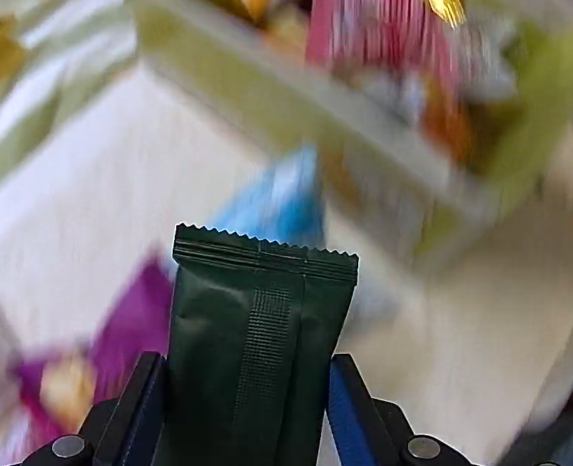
### Find the depth of the spot at pixel (x=514, y=53).
approx. 34.9 cm

### Checking: how far is the green packet at (x=249, y=389) from the spot at pixel (x=388, y=279)?
approx. 22.3 cm

### Is the distance from the camera to the spot at pixel (x=535, y=45) smaller than the distance from the camera to the green packet at (x=249, y=389)? (Y/N)
N

